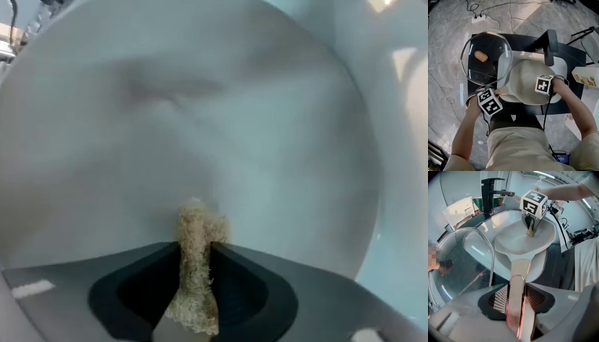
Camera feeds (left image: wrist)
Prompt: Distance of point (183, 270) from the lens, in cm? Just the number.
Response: 9.3

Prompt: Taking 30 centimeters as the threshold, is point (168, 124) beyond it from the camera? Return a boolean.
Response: False

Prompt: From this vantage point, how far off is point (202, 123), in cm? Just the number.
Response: 14.1

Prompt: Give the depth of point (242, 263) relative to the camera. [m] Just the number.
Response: 0.078

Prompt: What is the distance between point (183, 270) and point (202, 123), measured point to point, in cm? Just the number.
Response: 12.7

